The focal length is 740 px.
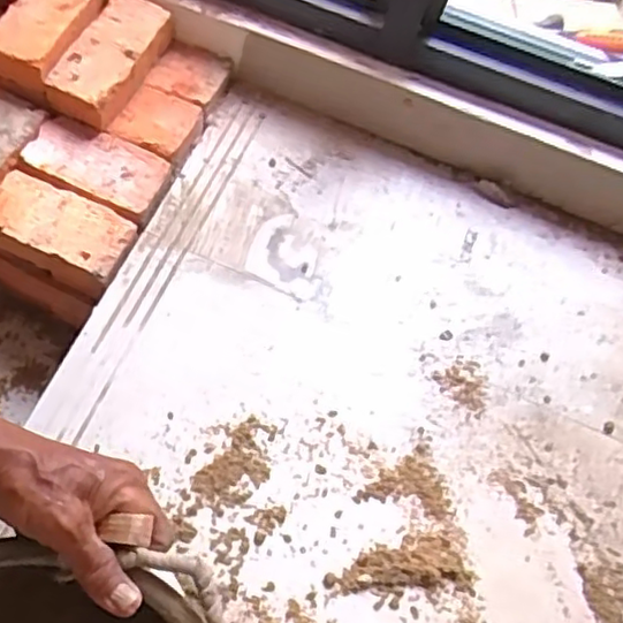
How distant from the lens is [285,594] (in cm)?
65.5

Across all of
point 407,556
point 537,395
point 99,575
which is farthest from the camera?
point 537,395

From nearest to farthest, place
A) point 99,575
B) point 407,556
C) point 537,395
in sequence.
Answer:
point 99,575
point 407,556
point 537,395

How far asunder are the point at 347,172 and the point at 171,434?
1.235 feet

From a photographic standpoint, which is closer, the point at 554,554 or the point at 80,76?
the point at 554,554

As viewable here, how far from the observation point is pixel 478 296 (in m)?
0.85

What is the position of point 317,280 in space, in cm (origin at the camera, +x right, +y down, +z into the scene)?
(0.0, -3.1, 82.0)

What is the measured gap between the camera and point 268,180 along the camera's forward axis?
86.8cm

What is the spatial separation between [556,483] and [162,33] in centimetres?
63.9

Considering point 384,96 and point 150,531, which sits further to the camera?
point 384,96

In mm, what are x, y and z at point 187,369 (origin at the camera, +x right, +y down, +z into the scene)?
(-128, 59, 739)

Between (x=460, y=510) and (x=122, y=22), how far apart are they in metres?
0.64

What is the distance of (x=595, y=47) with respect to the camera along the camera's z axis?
3.051ft

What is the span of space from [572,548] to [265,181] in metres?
0.49

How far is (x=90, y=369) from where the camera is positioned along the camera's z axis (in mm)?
711

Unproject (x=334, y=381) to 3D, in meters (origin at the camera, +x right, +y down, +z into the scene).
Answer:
(0.018, 0.072, 0.760)

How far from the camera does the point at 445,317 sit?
82.8 cm

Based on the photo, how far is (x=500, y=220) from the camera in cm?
90.2

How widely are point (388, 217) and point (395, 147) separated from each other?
102mm

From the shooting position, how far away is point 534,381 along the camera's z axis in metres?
0.81

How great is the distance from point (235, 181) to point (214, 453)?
1.058 feet

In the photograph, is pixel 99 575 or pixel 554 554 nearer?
pixel 99 575

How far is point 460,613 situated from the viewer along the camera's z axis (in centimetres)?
68.3
